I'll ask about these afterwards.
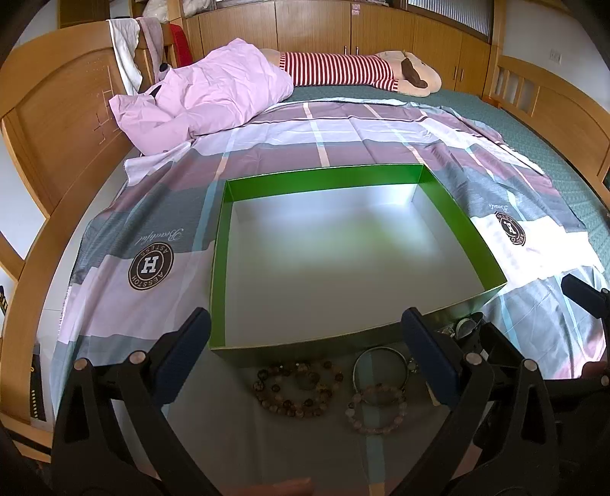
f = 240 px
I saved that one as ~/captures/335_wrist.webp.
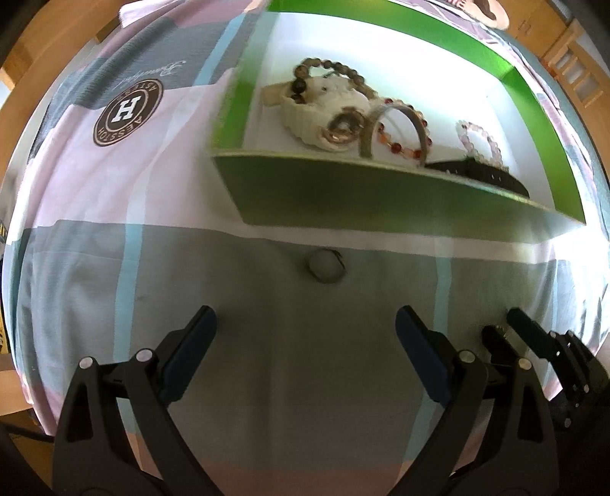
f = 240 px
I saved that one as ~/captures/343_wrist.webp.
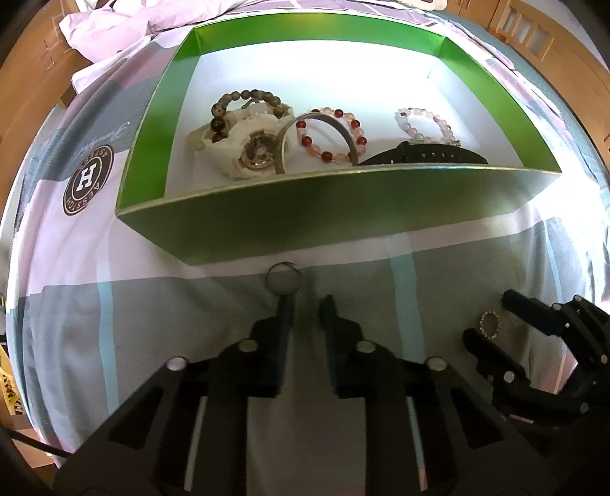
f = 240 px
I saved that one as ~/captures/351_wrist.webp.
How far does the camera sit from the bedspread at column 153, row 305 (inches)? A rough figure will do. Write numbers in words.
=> Five inches
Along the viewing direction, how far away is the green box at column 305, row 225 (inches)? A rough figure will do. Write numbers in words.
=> Four inches
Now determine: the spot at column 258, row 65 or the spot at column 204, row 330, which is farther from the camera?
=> The spot at column 258, row 65
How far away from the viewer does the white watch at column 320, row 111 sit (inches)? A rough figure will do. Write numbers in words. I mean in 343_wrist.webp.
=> Four inches
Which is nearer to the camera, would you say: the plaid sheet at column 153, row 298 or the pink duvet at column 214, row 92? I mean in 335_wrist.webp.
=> The plaid sheet
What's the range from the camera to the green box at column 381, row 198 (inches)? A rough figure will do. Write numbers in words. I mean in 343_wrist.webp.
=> Three inches
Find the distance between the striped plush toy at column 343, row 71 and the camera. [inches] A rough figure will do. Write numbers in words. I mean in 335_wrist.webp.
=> Thirty-two inches
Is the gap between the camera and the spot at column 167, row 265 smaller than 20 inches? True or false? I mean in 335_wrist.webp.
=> True
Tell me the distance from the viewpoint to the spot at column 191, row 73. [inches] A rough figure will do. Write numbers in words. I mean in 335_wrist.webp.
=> Nineteen inches
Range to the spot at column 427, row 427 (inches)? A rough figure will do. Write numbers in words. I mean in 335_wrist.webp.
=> Six inches
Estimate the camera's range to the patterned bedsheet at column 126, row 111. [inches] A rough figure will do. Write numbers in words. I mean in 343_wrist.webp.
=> Six inches
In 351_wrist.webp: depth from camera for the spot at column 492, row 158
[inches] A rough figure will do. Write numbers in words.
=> Seven inches
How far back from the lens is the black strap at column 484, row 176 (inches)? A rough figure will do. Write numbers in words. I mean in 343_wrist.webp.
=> Five inches
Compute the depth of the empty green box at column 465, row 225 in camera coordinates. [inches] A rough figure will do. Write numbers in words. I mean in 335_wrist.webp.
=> Nine inches
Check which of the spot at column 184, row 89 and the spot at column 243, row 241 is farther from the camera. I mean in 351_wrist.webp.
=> The spot at column 184, row 89
